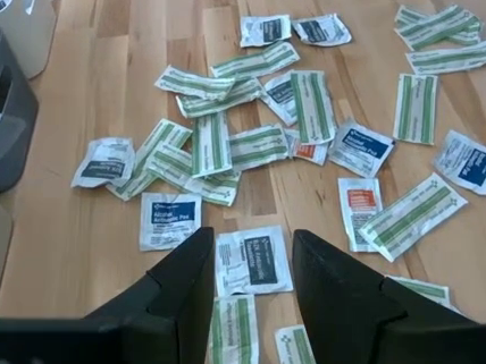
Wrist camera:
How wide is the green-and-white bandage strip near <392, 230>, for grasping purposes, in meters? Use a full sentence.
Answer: From the image, the width of the green-and-white bandage strip near <392, 230> is estimated at 0.031 meters.
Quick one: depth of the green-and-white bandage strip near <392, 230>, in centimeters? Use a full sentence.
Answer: Seen from the camera, the green-and-white bandage strip near <392, 230> lies at a depth of 28.2 centimeters.
